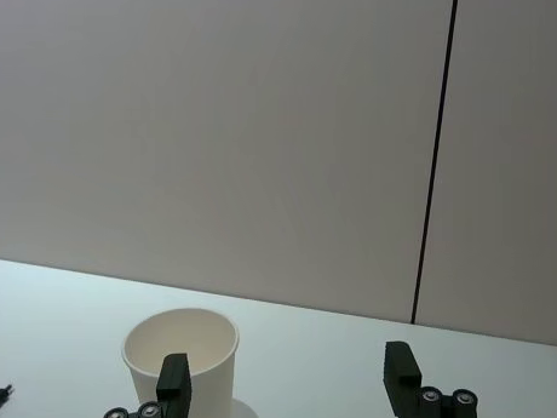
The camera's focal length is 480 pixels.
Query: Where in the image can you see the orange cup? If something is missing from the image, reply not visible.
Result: not visible
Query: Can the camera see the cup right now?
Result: yes
